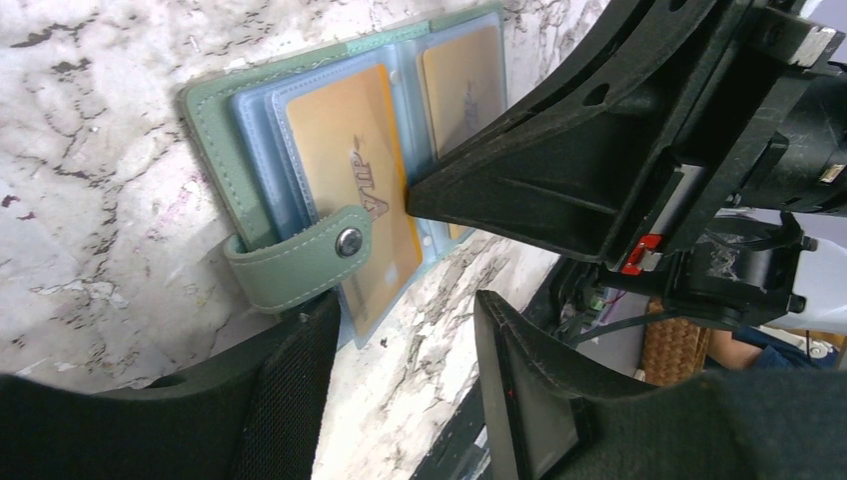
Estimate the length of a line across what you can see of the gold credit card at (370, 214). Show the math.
Real size ≈ 8.8 cm
Opposite edges: (334, 83), (393, 298)
Size in the image = √((393 - 334)² + (298 - 83)²) = 223 px
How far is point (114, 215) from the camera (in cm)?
10.3
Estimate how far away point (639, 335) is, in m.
0.732
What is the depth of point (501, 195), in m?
0.171
